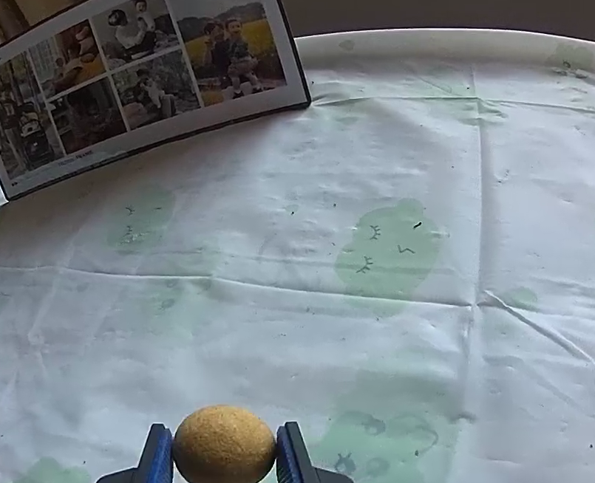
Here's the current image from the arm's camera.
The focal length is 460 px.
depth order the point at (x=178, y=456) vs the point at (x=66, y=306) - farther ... The point at (x=66, y=306).
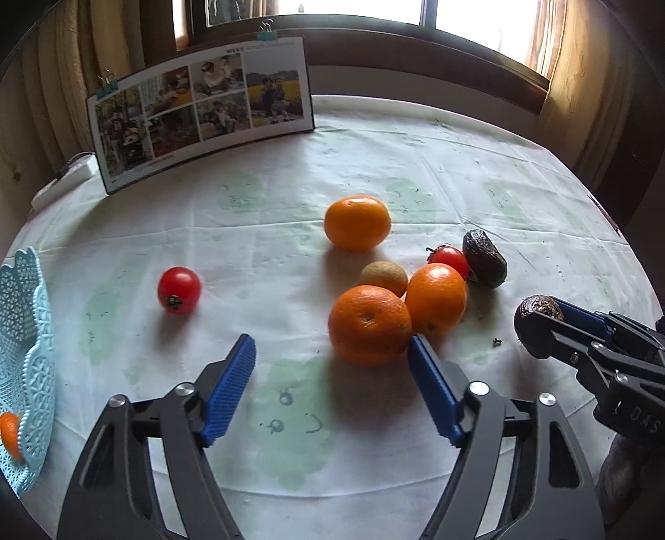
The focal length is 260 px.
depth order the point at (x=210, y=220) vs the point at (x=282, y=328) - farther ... The point at (x=210, y=220).
